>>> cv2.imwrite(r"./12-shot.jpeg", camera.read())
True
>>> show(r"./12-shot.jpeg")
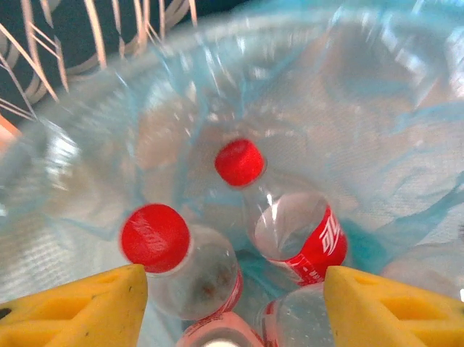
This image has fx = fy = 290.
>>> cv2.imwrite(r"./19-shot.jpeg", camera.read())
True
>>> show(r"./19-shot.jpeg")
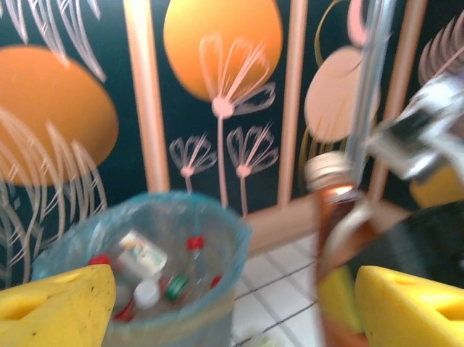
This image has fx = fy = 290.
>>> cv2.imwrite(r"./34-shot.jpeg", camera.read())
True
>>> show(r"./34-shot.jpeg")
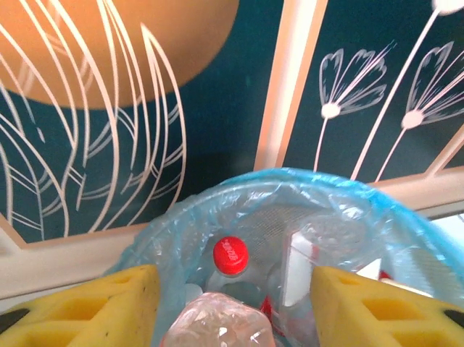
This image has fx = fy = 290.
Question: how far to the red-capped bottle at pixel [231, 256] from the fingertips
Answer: Distance is 14.8 centimeters.

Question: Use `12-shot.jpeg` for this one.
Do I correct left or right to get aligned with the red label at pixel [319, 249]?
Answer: It's right for the red label at pixel [319, 249].

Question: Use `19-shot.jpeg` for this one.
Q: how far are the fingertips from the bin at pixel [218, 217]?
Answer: 36.4 centimeters away.

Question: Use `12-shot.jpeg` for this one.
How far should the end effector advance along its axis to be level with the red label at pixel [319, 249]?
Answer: 9.5 centimeters forward.

